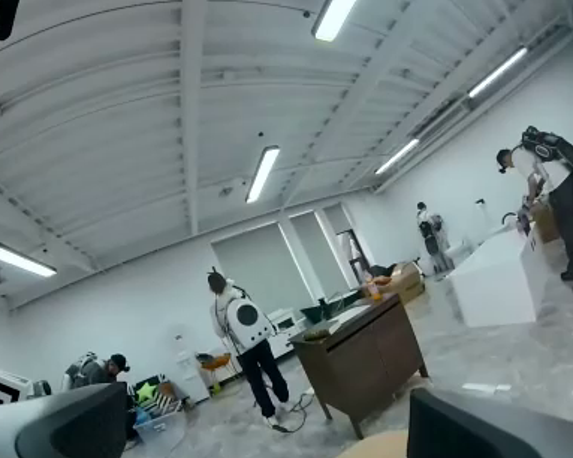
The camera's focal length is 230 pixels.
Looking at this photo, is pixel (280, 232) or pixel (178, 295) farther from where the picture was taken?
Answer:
That's pixel (280, 232).
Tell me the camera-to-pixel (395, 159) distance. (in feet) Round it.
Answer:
It's about 14 ft away.
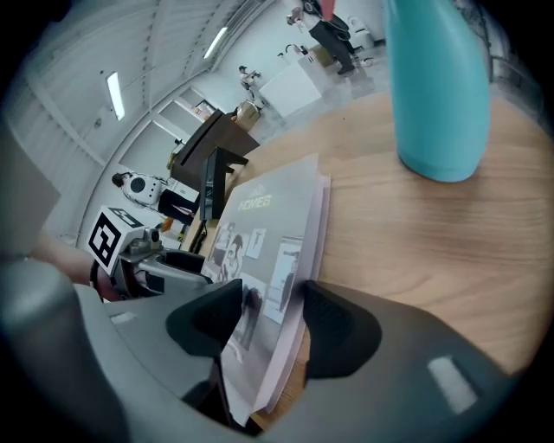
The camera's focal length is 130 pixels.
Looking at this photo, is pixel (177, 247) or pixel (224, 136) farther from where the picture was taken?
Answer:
That's pixel (177, 247).
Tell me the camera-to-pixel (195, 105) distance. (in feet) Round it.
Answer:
It's about 10 ft away.
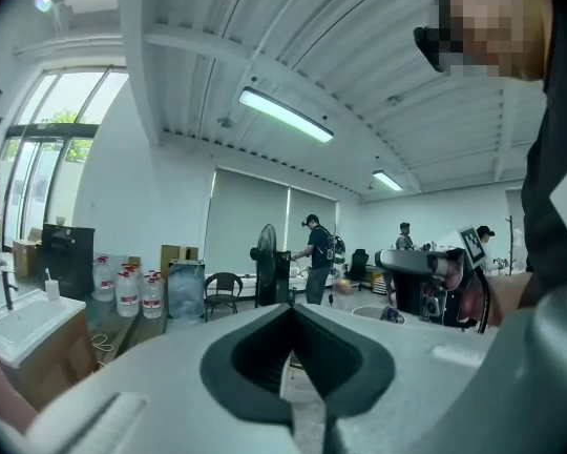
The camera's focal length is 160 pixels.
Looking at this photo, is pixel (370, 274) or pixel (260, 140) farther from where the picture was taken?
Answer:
That's pixel (370, 274).
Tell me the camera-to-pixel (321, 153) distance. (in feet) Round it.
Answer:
It's about 9 ft away.
